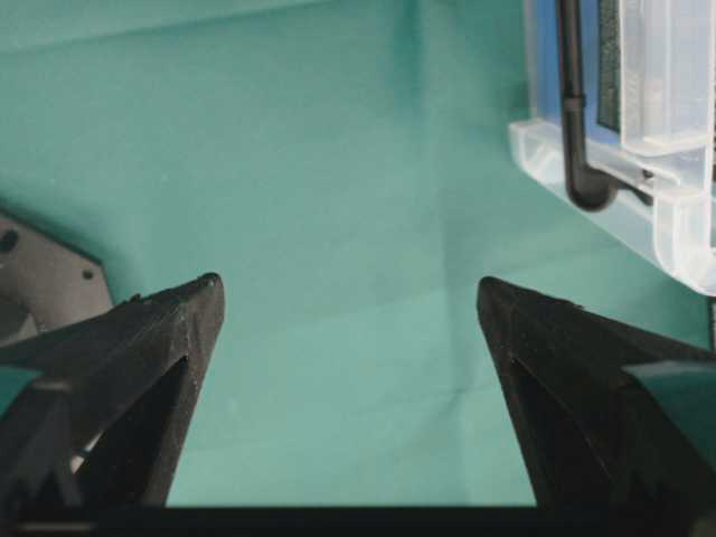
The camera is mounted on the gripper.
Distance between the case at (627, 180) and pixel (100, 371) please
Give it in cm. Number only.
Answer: 23.1
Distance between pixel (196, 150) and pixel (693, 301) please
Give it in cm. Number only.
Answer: 33.1
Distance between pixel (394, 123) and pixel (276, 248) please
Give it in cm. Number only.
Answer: 9.4
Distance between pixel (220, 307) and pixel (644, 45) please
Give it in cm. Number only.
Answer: 16.2
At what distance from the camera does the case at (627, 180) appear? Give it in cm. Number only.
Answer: 27.7
